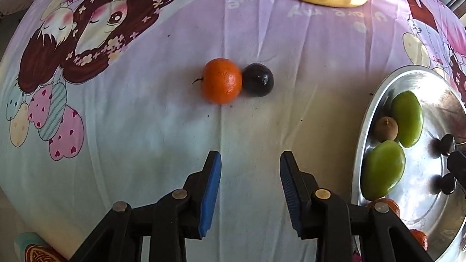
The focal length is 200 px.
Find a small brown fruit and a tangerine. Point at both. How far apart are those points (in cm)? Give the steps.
Small brown fruit: at (385, 129), depth ≈ 15.2 cm
Tangerine: at (221, 80), depth ≈ 14.6 cm
Offset in the image plane ≈ 15.0 cm
Depth offset = 15.2 - 14.6 = 0.6 cm
Straight-line distance = √(offset in the image plane² + depth offset²) = √(15.0² + 0.6²) = 15.0 cm
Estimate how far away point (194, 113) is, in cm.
16.4
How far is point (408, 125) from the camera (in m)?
0.146
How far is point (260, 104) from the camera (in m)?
0.170
